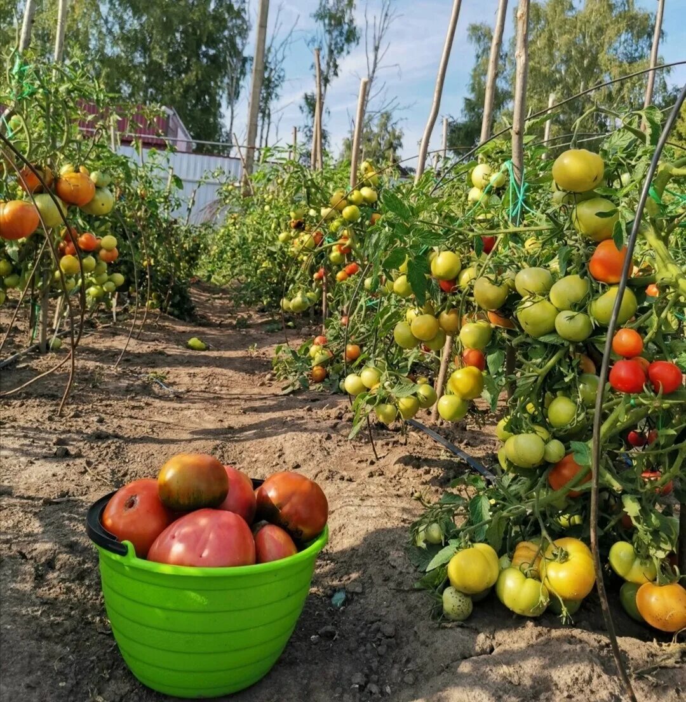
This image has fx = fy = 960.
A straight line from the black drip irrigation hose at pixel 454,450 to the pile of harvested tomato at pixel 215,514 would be 0.69 m long.
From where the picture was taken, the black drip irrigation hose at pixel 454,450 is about 1.73 m away.
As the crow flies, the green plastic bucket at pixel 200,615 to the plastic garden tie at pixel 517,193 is 0.70 m.
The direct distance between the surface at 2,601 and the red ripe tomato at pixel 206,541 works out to 0.34 m.
